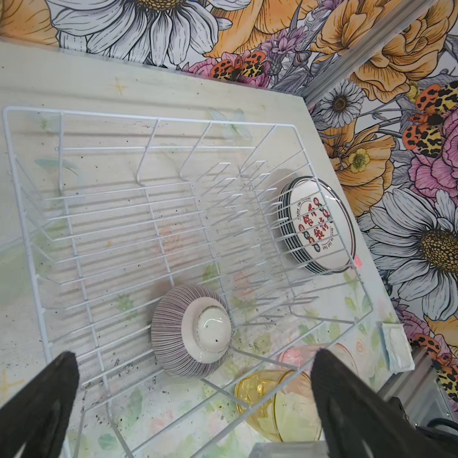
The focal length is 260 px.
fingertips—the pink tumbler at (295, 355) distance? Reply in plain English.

Roughly 43.0 centimetres.

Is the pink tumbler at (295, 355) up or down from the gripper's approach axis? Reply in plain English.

You'd move down.

